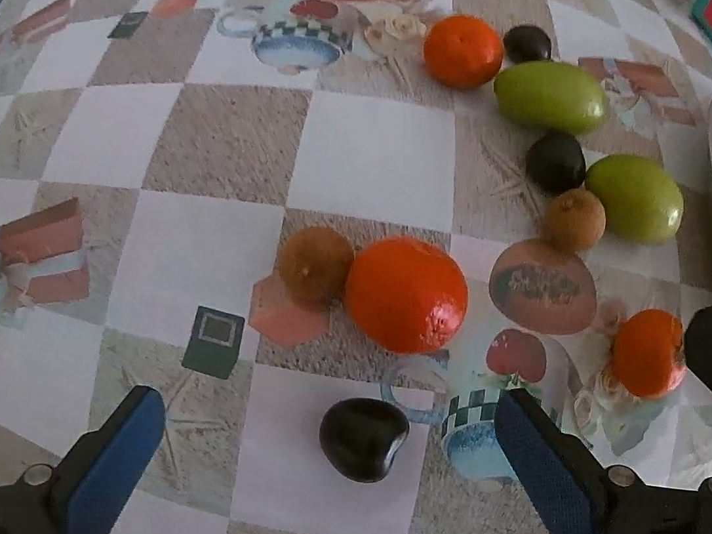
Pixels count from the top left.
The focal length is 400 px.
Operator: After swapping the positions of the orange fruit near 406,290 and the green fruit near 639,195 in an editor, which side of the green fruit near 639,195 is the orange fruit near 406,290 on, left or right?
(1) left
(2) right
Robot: 2
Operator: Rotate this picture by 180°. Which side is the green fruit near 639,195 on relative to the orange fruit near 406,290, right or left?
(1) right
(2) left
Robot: 2
